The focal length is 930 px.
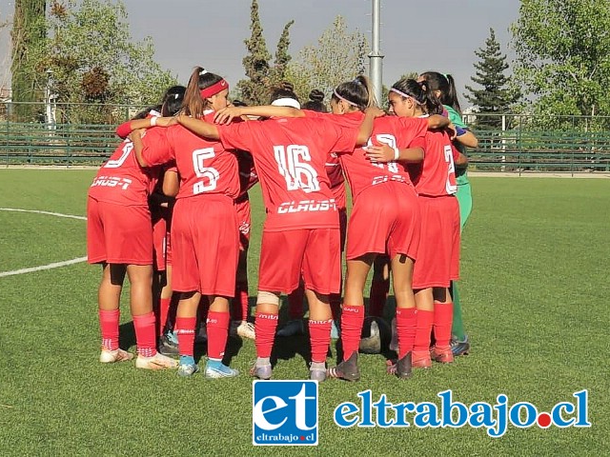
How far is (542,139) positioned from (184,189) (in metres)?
36.2

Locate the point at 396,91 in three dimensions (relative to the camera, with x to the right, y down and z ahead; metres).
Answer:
(0.62, -0.92, 6.23)

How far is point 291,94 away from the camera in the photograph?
22.8 feet

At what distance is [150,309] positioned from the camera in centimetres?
625

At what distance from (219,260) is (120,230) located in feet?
2.45

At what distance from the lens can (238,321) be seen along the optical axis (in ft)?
24.5

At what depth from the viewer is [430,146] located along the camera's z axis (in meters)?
6.13

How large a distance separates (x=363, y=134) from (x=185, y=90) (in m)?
1.24

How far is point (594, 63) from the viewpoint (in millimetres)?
47627

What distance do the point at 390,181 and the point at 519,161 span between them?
3421 cm

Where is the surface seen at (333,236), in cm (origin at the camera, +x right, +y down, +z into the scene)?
(17, 5, 568)

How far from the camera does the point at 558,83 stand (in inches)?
1904

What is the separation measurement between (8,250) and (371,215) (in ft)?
23.9

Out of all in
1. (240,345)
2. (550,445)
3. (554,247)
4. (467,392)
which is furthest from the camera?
(554,247)

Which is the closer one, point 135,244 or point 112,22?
point 135,244

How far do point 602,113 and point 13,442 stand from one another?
46.1 meters

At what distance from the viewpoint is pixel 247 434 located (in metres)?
4.81

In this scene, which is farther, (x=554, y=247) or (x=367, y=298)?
(x=554, y=247)

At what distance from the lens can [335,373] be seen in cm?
587

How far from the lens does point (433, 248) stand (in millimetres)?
6235

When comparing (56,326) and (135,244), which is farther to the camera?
(56,326)

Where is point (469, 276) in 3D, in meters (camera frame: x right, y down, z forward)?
(1.81, 0.53, 10.19)

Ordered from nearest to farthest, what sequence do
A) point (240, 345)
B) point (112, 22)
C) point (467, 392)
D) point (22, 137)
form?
point (467, 392) → point (240, 345) → point (22, 137) → point (112, 22)
